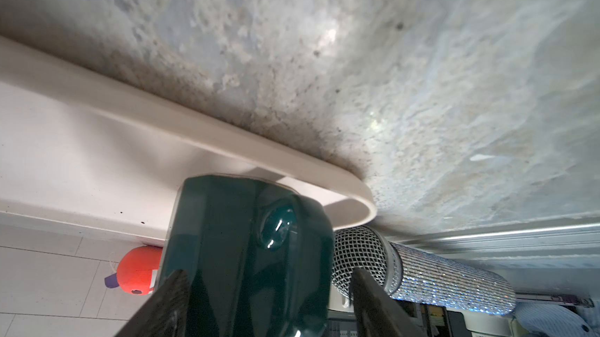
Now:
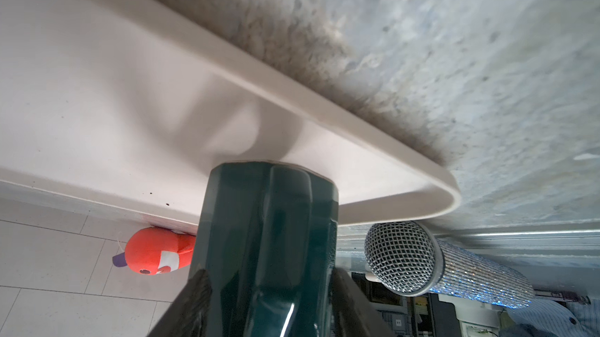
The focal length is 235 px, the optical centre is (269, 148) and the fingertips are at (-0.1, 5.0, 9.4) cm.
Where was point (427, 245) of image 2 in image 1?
[379, 252]
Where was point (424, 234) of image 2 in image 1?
[378, 241]
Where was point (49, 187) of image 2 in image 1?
[23, 211]
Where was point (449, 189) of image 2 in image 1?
[351, 196]
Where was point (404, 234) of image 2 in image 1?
[356, 242]
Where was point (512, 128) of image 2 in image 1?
[394, 134]
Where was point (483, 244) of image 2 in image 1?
[453, 248]
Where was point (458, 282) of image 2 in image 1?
[421, 289]
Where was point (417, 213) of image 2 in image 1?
[353, 220]
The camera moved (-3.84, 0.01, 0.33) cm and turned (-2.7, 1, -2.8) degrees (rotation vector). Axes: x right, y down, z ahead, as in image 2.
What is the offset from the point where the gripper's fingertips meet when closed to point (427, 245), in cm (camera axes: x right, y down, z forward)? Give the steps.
Match in image 1: (379, 252)
Lens distortion: small
With the camera's turn undone = (379, 252) rotated by (2.7, -1, 2.8) degrees = (367, 243)
Parallax in x = 367 - 427 = -60 px
Pixels from centre = 367 - 269 = 98 px
Depth = (focal length * move right - pixels from centre * move ahead) / parallax = (235 * (-3.84) - 98 * 0.33) / (-60) = (-902.4 - 32.34) / (-60) = -934.74 / (-60) = 15.6 cm
Right of the camera: about 10.5 cm
Down from the camera: about 6.0 cm
Offset = (right, down, depth) - fingertips = (10.5, 6.0, 15.6) - (-0.1, 5.0, 9.4) = (10.6, 1.0, 6.2) cm
Is that point where the fingertips would close? no
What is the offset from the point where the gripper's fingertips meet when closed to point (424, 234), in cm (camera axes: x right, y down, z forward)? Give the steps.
Match in image 1: (378, 241)
Lens distortion: small
With the camera's turn undone = (378, 241) rotated by (2.7, -1, 2.8) degrees = (367, 233)
Parallax in x = 367 - 424 = -57 px
Pixels from centre = 367 - 269 = 98 px
Depth = (focal length * move right - pixels from centre * move ahead) / parallax = (235 * (-3.84) - 98 * 0.33) / (-57) = (-902.4 - 32.34) / (-57) = -934.74 / (-57) = 16.4 cm
Right of the camera: about 10.9 cm
Down from the camera: about 5.6 cm
Offset = (right, down, depth) - fingertips = (10.9, 5.6, 16.4) - (-0.1, 5.0, 9.4) = (11.0, 0.6, 7.0) cm
Is that point where the fingertips would close? no
